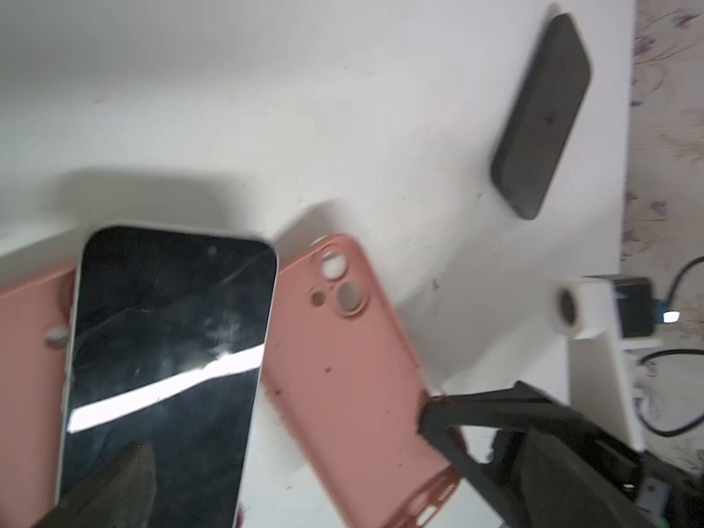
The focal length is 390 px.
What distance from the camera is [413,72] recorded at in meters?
0.232

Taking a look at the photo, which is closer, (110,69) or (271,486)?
(110,69)

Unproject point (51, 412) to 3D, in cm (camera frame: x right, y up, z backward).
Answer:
(-11.3, -5.2, -14.8)

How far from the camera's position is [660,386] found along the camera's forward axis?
2.029ft

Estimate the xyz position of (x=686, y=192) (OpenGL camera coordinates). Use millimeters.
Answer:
(437, 90, -515)

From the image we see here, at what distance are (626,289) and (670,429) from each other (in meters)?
0.566

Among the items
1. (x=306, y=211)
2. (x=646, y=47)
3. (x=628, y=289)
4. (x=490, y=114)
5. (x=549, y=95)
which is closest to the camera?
(x=306, y=211)

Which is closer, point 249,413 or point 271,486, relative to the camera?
point 249,413

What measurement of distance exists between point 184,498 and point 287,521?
0.281 feet

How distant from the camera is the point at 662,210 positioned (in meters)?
0.541

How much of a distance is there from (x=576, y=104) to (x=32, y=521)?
43.8 centimetres

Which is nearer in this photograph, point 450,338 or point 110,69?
point 110,69

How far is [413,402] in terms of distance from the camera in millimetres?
231

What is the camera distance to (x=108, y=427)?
143mm

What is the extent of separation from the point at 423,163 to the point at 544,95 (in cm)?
14.4

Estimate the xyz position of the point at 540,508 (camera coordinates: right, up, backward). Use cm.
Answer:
(4.7, -5.7, -10.3)

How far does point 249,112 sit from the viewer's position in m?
0.173

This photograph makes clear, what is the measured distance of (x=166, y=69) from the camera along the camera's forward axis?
0.493 feet

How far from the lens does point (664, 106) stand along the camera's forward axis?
19.72 inches

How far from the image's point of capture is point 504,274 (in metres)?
0.338

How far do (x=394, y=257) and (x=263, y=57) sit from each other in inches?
5.20

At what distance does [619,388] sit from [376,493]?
0.144 m

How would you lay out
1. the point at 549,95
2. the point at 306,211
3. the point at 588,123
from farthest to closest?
the point at 588,123 > the point at 549,95 > the point at 306,211
